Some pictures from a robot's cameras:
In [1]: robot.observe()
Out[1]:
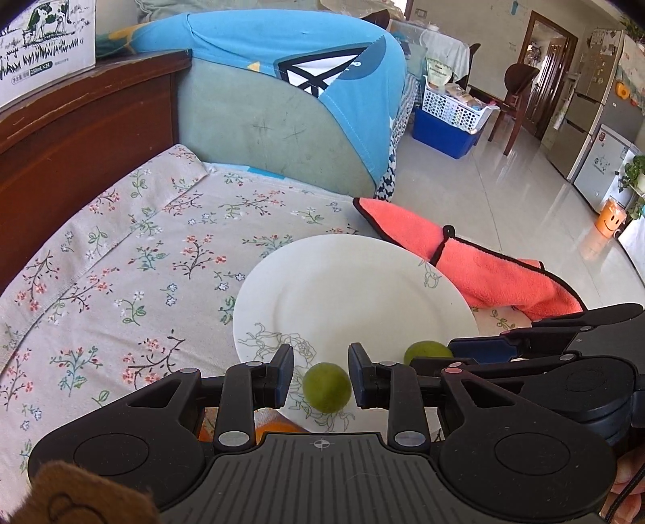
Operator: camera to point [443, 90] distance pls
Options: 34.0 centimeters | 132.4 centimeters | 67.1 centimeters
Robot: 132.4 centimeters
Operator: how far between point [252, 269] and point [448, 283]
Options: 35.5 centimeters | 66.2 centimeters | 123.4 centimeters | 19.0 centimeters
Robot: 19.0 centimeters
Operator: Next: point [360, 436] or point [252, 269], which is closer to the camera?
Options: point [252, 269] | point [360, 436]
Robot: point [360, 436]
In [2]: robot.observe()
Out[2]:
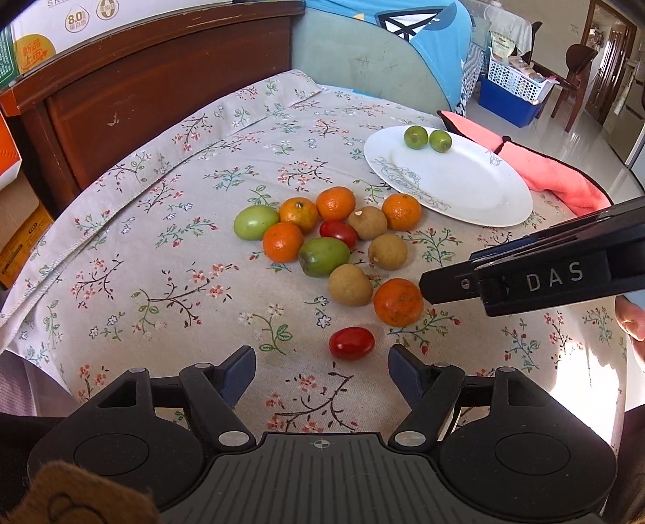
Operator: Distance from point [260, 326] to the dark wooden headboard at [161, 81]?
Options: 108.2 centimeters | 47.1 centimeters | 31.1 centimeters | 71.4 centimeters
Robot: 31.1 centimeters
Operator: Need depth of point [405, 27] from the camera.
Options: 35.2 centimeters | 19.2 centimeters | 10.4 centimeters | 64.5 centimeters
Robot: 35.2 centimeters
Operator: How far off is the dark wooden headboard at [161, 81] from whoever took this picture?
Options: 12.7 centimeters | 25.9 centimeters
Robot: 25.9 centimeters
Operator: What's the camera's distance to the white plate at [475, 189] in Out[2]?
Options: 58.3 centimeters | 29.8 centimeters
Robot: 29.8 centimeters
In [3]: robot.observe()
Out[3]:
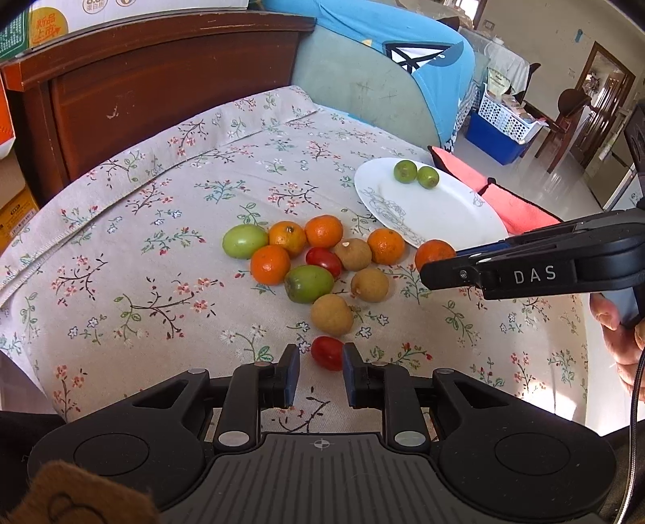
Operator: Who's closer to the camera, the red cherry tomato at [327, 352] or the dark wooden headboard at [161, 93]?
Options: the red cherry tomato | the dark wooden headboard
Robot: the red cherry tomato
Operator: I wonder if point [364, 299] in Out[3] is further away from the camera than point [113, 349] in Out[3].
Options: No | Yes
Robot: Yes
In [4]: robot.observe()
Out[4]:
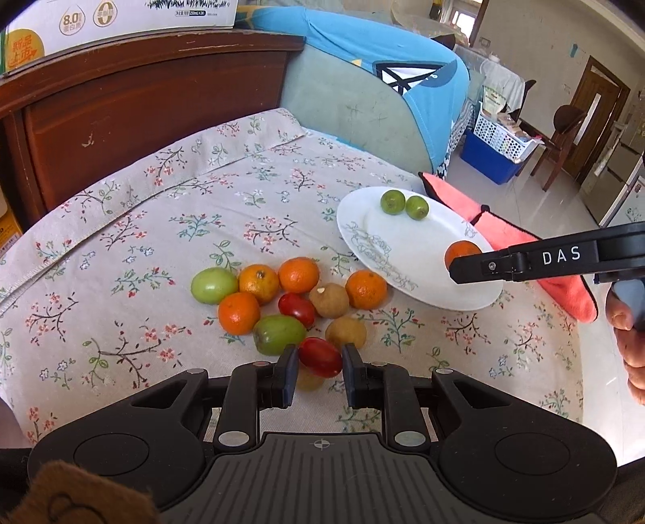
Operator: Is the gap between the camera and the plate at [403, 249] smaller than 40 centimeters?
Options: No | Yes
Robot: Yes
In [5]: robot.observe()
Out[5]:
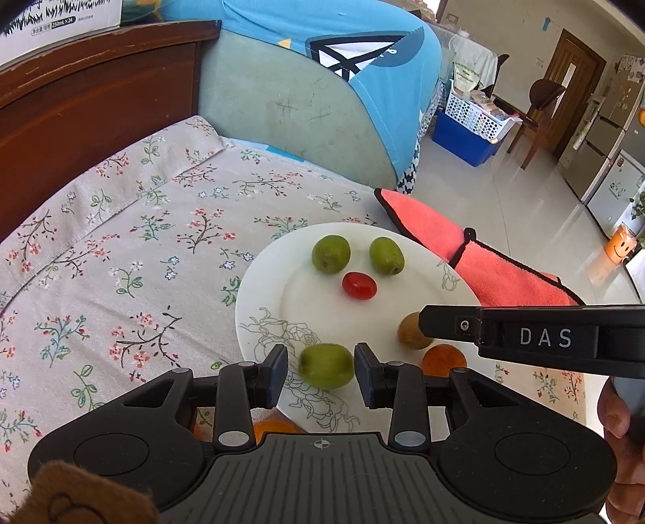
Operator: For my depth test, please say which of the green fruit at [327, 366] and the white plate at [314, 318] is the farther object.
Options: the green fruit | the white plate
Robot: the white plate
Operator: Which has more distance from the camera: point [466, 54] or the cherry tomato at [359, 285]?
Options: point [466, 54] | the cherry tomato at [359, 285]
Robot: point [466, 54]
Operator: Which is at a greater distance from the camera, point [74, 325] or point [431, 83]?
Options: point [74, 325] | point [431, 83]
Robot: point [431, 83]
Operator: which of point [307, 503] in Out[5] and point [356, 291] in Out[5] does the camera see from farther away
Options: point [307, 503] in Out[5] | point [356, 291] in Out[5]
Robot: point [356, 291] in Out[5]
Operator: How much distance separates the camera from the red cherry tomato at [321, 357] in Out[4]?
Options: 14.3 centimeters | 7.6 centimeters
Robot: 14.3 centimeters
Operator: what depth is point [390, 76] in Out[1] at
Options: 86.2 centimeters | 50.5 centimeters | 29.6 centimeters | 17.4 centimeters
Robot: 29.6 centimeters
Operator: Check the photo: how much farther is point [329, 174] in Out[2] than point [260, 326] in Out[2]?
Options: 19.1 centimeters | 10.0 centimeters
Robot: 10.0 centimeters
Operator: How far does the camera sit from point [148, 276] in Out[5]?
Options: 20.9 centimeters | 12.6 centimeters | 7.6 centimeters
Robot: 20.9 centimeters
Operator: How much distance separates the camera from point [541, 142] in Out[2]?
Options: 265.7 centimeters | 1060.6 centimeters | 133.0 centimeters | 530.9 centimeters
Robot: 133.0 centimeters
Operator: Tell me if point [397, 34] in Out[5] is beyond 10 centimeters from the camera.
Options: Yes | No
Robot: Yes
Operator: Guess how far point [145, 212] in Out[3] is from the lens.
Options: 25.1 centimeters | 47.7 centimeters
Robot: 25.1 centimeters
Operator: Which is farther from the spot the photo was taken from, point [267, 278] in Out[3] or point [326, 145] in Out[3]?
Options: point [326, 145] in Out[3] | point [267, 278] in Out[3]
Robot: point [326, 145] in Out[3]
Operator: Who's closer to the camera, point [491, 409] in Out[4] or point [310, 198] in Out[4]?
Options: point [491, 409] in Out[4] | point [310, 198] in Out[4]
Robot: point [491, 409] in Out[4]
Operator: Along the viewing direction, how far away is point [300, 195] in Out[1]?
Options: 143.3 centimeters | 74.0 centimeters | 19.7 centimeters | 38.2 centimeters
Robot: 38.2 centimeters
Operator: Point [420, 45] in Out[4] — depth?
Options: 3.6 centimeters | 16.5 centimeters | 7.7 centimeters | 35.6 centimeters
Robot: 35.6 centimeters
